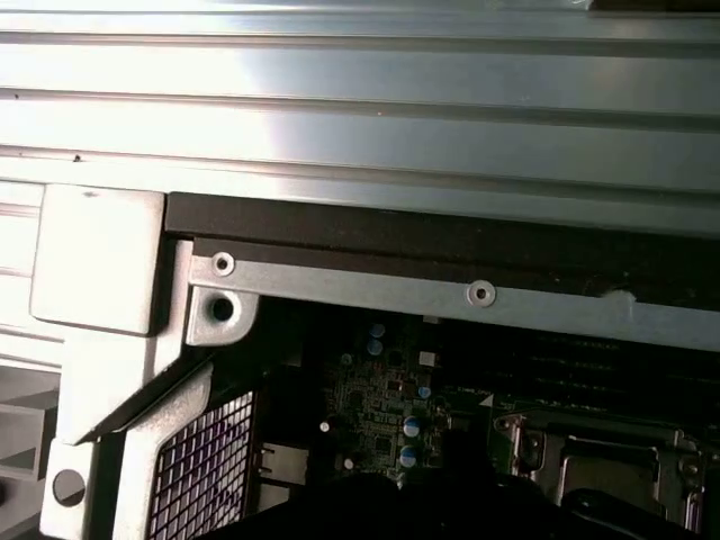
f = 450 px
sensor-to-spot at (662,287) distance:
7.5 cm
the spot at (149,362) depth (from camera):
9.2 cm
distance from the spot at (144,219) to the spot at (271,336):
6.9 cm
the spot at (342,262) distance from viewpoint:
8.5 cm
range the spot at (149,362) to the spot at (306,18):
24.8 cm
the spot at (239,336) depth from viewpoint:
9.0 cm
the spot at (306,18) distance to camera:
26.8 cm
